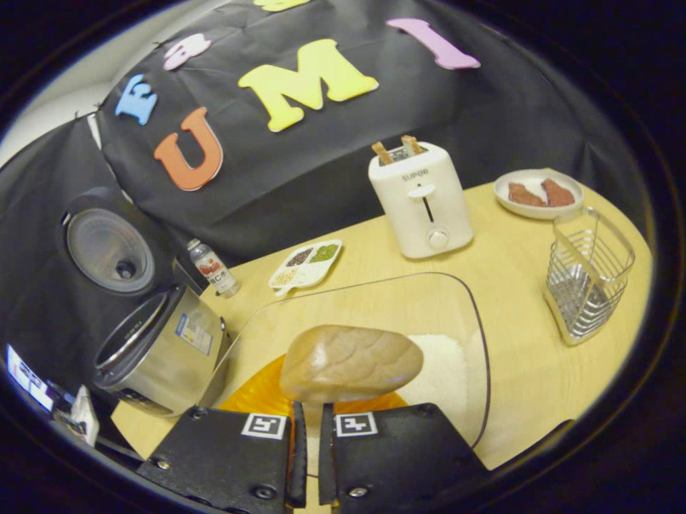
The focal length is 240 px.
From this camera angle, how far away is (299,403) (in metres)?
0.079

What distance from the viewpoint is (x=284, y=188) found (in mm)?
655

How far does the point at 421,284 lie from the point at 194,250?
51.7 centimetres

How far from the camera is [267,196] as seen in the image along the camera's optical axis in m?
0.672

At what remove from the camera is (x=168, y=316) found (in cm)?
21.1

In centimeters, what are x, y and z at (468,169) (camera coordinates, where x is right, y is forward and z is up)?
(37.2, 54.9, 28.1)

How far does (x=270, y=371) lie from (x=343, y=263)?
15.37 inches

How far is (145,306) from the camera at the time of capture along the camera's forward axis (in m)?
0.293

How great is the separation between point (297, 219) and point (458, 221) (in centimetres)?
51.4

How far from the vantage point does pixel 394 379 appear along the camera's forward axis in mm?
71

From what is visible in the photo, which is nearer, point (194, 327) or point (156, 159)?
point (194, 327)

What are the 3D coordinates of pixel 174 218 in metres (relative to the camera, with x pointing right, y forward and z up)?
(-0.658, 0.724, 0.183)

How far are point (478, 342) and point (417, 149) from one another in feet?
0.997

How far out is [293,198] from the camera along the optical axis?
2.195ft

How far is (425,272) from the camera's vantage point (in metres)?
0.341

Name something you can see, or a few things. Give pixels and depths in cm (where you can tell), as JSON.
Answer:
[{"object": "clear glass tray", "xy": [469, 314]}, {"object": "wooden spoon", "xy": [351, 363], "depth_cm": 7.4}, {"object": "small bottle", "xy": [211, 268], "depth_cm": 51.0}, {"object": "rice cooker", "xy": [163, 350], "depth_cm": 17.8}, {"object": "wire chopstick holder", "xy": [589, 275]}, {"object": "toaster", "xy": [422, 199], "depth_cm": 29.3}]

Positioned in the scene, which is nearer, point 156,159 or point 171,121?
point 171,121
